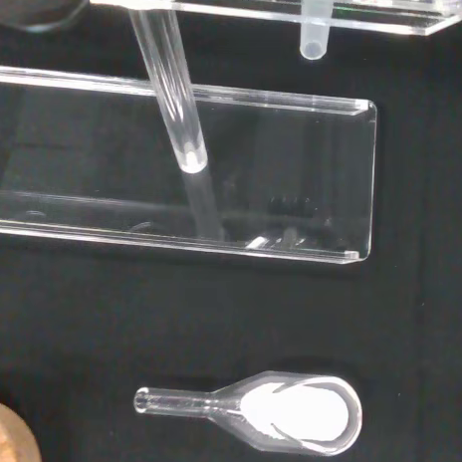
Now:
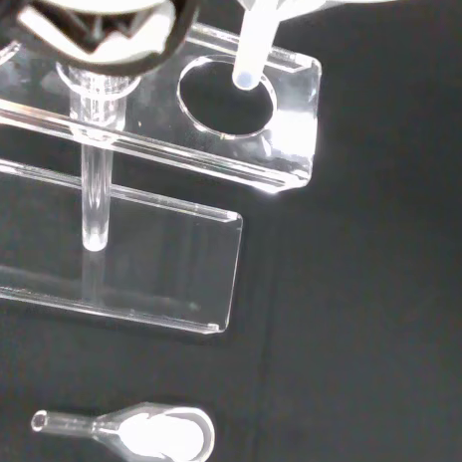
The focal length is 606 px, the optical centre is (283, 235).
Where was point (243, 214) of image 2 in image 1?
[376, 101]
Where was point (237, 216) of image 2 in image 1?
[369, 105]
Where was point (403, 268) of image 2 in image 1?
out of view
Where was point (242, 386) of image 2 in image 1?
[397, 337]
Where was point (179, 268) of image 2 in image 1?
[300, 187]
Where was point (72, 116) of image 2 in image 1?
out of view
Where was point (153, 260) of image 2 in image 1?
[266, 179]
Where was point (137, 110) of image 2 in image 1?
out of view
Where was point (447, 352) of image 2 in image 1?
out of view
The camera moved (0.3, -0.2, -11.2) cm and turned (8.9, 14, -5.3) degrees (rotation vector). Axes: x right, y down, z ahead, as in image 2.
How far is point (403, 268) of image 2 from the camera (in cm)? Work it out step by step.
In image 1: out of view, so can't triangulate
Estimated depth ≈ 49.7 cm
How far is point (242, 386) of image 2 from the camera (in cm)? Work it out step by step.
In image 1: (397, 337)
Lens distortion: small
With the camera's turn undone = (397, 337) rotated by (-8.9, -14, 5.3) degrees = (234, 439)
Shift in y = 439 - 386 = 53 px
Pixels from centre = 439 - 235 = 204 px
Depth = (focal length · move down - pixels from centre · move ahead) / shift = (606 · (-0.2) - 204 · (-11.2)) / 53 = (-121.2 - (-2284.8)) / 53 = 2163.6 / 53 = 40.8 cm
